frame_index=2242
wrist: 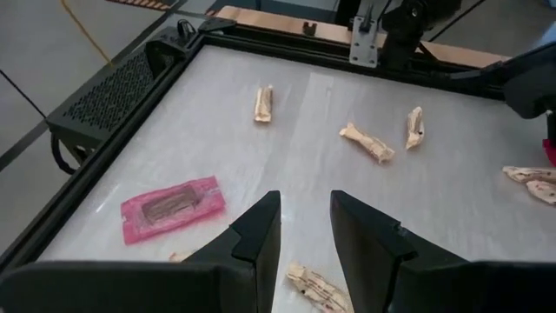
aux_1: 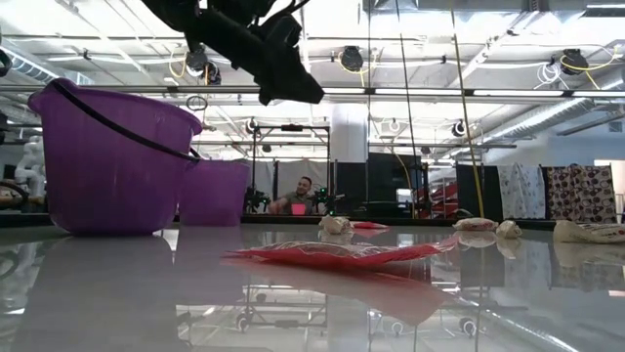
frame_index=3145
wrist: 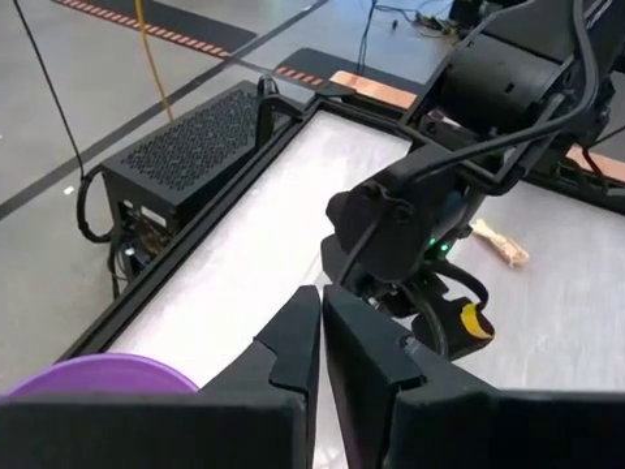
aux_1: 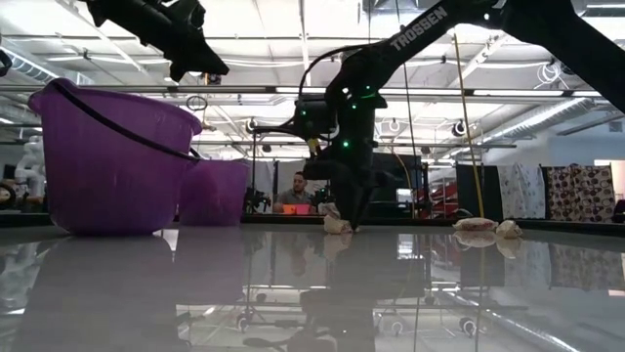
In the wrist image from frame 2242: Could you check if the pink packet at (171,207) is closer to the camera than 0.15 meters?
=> No.
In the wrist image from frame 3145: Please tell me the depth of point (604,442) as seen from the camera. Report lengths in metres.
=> Roughly 0.04 meters.
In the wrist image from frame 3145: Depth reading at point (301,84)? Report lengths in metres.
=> Point (301,84) sits about 2.64 meters away.
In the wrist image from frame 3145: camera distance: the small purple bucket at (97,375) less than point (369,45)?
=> Yes.
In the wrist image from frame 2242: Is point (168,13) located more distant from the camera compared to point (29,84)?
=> Yes.
